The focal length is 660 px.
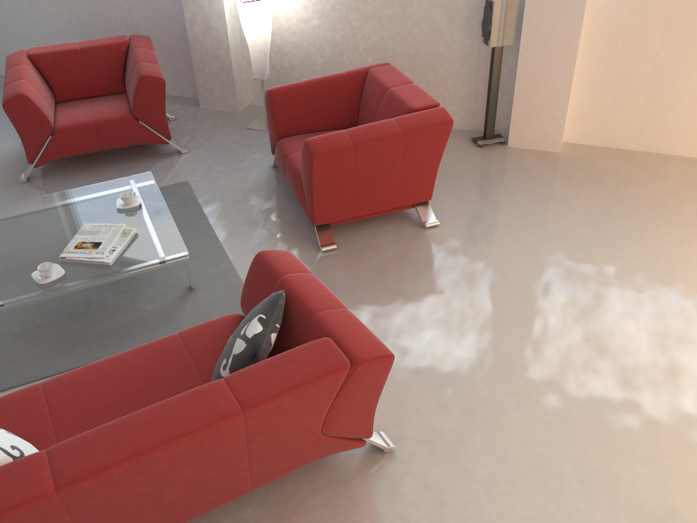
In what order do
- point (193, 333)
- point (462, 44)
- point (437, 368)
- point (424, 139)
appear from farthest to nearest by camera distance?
point (462, 44) → point (424, 139) → point (437, 368) → point (193, 333)

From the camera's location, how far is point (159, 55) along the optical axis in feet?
20.2

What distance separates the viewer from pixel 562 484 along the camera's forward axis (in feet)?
8.99

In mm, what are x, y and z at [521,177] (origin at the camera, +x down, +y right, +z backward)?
(-614, 1261, -4848)

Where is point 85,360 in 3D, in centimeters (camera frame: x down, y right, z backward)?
(52, -137, -341)

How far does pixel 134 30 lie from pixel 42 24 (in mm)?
1085

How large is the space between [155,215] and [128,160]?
1.49 meters

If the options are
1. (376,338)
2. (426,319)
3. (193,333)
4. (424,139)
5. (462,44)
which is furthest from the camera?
(462,44)

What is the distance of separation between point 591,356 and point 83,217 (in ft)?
9.90

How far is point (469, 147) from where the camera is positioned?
17.3ft

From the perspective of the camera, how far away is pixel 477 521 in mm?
2613

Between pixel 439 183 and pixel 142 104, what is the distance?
2.31 m

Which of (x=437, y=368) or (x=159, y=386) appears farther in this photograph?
(x=437, y=368)

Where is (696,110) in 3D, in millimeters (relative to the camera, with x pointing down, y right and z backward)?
(-1086, 2511, -4816)

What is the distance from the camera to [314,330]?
100.0 inches

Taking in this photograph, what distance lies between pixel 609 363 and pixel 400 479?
1258 mm

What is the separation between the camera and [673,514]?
8.58 ft

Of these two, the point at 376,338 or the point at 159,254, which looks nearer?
the point at 376,338

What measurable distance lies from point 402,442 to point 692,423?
1.30 meters

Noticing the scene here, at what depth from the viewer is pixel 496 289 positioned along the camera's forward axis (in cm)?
380

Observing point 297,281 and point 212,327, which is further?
point 212,327

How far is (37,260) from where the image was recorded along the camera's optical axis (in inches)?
144

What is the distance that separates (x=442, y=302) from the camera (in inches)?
146
